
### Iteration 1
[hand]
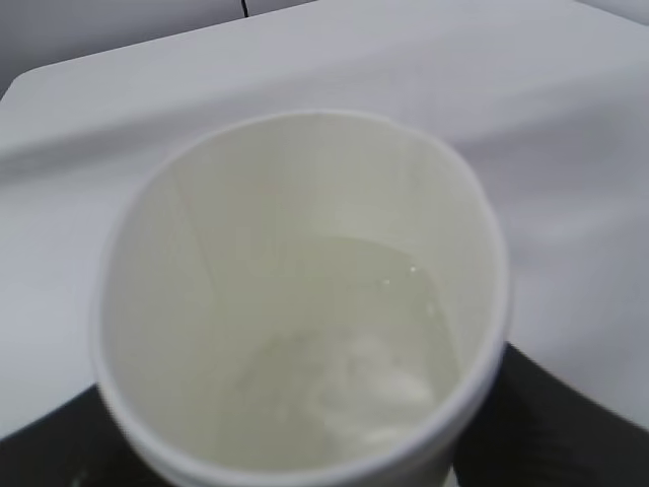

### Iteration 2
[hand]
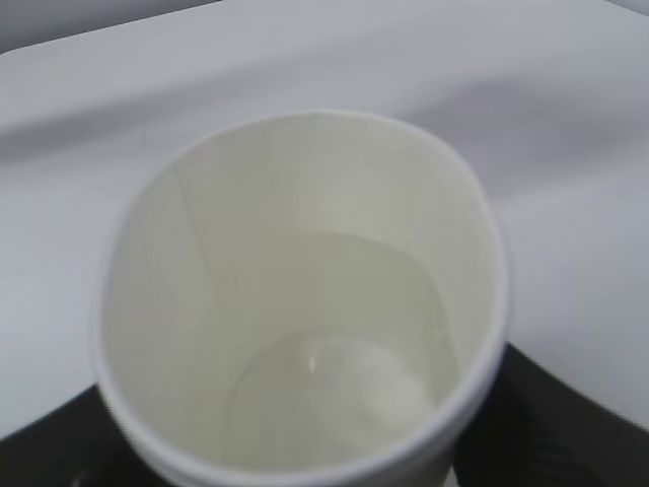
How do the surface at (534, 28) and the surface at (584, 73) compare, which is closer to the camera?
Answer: surface at (584, 73)
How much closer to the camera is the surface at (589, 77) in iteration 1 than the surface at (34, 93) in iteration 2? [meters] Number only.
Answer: 0.122
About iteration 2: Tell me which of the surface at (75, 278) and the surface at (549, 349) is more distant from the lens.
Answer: surface at (75, 278)
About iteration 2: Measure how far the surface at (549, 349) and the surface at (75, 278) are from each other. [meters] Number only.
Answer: 0.241
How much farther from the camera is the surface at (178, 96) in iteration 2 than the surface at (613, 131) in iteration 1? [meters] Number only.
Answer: 0.124
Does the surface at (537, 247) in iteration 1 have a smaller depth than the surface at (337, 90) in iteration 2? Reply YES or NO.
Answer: YES
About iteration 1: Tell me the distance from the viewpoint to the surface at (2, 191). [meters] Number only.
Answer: 0.406
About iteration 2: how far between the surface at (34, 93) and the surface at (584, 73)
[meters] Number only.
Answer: 0.509
